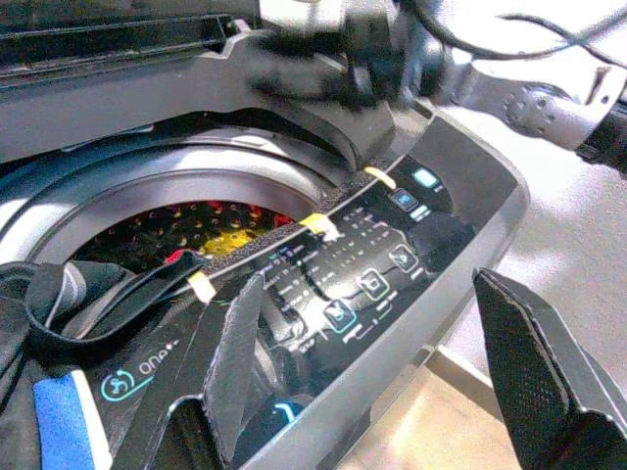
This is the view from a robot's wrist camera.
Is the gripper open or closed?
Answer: The gripper is open, with a wide gap between its two fingers.
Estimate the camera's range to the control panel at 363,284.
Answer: It's 24.0 centimetres away.
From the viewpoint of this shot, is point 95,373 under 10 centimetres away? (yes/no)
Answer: No.
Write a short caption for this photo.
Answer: Robot gripper over a top-loading washing machine
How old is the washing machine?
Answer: I can't tell the washing machine's age from this photo.
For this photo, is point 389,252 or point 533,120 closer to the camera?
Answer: Point 389,252 is nearer the lens.
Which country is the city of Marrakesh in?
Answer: Morocco
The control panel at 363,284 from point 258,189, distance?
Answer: 35.0 centimetres
